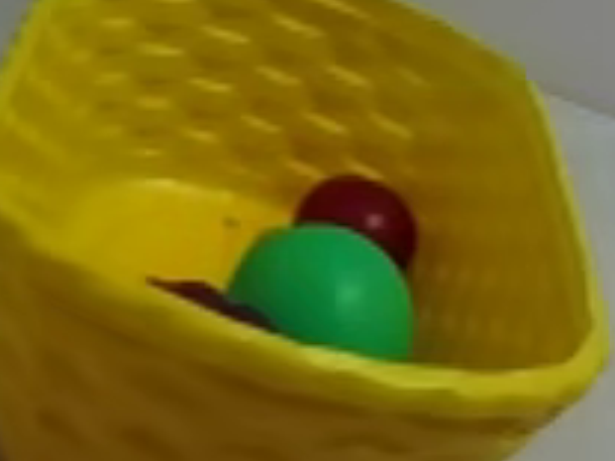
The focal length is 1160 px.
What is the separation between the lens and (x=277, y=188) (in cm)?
43.9

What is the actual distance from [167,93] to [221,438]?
20.0 centimetres

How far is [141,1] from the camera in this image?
0.40 metres

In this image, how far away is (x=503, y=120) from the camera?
395 mm

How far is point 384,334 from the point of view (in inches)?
13.63

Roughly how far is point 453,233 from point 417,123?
4.9cm

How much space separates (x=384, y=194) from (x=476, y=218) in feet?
0.14

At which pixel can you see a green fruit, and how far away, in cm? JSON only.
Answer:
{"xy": [328, 289], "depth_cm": 34.2}

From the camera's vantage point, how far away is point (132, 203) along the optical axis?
417 millimetres

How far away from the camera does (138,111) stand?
418 mm

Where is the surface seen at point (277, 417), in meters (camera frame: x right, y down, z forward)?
(-0.006, 0.040, 0.243)

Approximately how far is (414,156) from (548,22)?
0.21m

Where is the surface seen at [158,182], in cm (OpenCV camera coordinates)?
(-5.5, -1.8, 42.8)

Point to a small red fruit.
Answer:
(358,215)

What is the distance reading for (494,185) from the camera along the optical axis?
386 mm

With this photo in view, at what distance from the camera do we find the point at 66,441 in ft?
0.89
